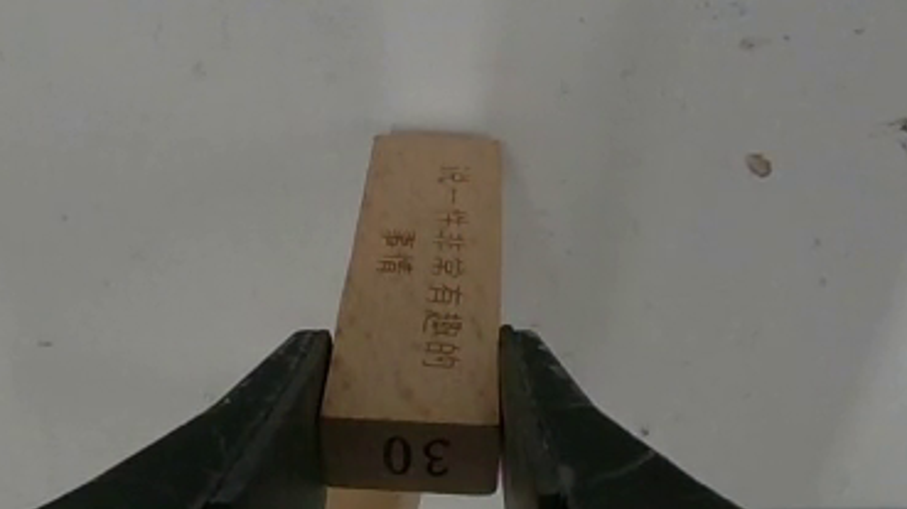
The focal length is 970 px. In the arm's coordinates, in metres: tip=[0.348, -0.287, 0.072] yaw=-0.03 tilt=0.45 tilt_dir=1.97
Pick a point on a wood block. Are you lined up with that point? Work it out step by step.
Wood block: pixel (411, 414)
Going straight down, the gripper lands at: (411, 347)
Offset right in the image ≈ 0.004 m
Offset up in the image ≈ 0.003 m
Image right, in the arm's axes = (cos(yaw), sin(yaw)) = (cos(-0.03), sin(-0.03)) = (1.000, -0.030)
Image up, in the arm's axes = (-sin(yaw), cos(yaw)) = (0.030, 1.000)
Move = offset right × image right + offset up × image up = 0.004 × (1.000, -0.030) + 0.003 × (0.030, 1.000) = (0.004, 0.003) m
New position = tip + move = (0.348, -0.287) + (0.004, 0.003) = (0.352, -0.284) m
Distance to move = √(0.004² + 0.003²) = 0.005 m
Lined up (within 0.02 m)? 0.005 < 0.02, so yes
